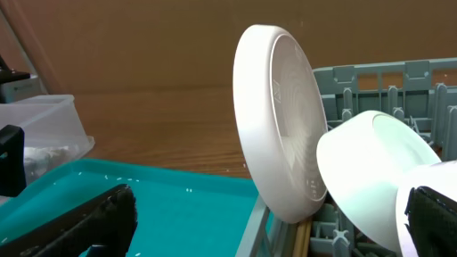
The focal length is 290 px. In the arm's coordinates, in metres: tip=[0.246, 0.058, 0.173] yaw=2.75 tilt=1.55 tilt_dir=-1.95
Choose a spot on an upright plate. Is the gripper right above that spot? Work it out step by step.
Upright plate: pixel (279, 141)
Spot straight below the gripper: below the picture
Gap right in the picture ≈ -0.004 m
Gap up in the picture ≈ 0.093 m
Picture right, in the arm's axes = (cos(yaw), sin(yaw)) = (cos(2.75), sin(2.75)) = (-0.924, 0.382)
Picture up, in the arm's axes = (-sin(yaw), cos(yaw)) = (-0.382, -0.924)
Move = gap right × picture right + gap up × picture up = -0.004 × (-0.924, 0.382) + 0.093 × (-0.382, -0.924) = (-0.032, -0.087) m
Goal = tip + move = (0.246, 0.058) + (-0.032, -0.087) = (0.214, -0.029) m
Length of the move = √((-0.032)² + (-0.087)²) = 0.093 m
Lined up (within 0.02 m)? 0.093 ≥ 0.02, so no
